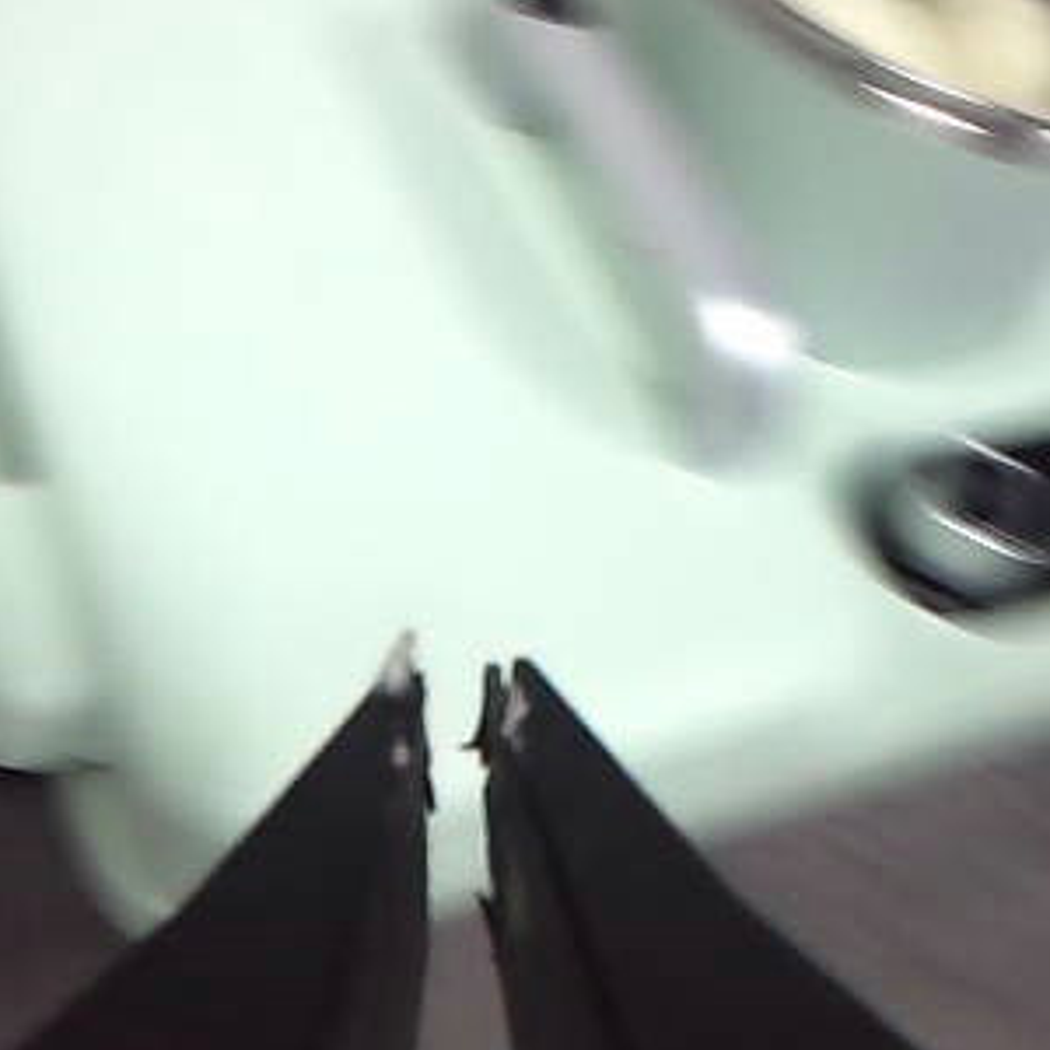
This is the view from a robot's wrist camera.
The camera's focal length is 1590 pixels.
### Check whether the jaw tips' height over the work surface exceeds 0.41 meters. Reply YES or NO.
NO.

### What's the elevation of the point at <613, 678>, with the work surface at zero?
Relative to the work surface, the height of the point at <613, 678> is 0.090 meters.

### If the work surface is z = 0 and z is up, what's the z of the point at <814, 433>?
Relative to the work surface, the height of the point at <814, 433> is 0.055 meters.

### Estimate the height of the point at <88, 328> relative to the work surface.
Measured up from the work surface, the point at <88, 328> is at 0.086 meters.

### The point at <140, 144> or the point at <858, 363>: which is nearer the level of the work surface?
The one that's lower is the point at <858, 363>.

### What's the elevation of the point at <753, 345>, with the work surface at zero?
Relative to the work surface, the height of the point at <753, 345> is 0.120 meters.

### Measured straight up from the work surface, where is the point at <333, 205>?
The point at <333, 205> is 0.088 meters above the work surface.

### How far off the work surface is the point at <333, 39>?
Relative to the work surface, the height of the point at <333, 39> is 0.087 meters.

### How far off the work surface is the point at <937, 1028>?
The point at <937, 1028> is 0.000 meters above the work surface.

